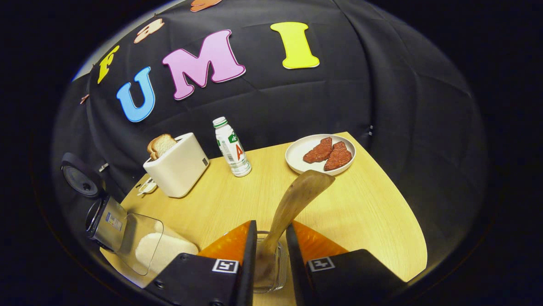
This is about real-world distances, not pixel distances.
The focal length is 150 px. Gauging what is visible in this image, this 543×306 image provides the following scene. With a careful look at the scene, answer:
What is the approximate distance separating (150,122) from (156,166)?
45.2 cm

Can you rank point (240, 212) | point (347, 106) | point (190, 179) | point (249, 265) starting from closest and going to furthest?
point (249, 265)
point (240, 212)
point (190, 179)
point (347, 106)

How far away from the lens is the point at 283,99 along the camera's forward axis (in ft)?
1.888

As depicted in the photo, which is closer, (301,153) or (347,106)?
(301,153)

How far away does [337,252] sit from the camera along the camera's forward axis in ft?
0.235

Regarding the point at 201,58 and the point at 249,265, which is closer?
the point at 249,265

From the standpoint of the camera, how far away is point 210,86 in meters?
0.529

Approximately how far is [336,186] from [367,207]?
9.3 cm

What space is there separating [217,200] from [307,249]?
1.091 feet

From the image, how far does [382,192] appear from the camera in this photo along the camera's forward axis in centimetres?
23.0

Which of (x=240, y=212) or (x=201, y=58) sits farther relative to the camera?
(x=201, y=58)

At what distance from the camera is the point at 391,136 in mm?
536

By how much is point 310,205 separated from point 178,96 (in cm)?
70.7

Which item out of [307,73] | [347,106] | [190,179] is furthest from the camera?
[347,106]

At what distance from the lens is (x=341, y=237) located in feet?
0.611

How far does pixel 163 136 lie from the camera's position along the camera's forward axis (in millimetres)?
392

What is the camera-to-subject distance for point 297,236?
0.346 ft

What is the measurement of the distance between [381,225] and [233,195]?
34.9 cm

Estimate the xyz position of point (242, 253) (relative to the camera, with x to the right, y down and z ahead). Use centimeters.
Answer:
(-2.0, 7.9, 7.8)

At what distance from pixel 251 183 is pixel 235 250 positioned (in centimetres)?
30.9

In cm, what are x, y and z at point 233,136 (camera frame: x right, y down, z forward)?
(-9.9, -5.0, 38.2)

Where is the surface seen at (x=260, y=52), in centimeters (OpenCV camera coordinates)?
(-3.9, -45.9, 46.8)

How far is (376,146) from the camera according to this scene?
63.5cm
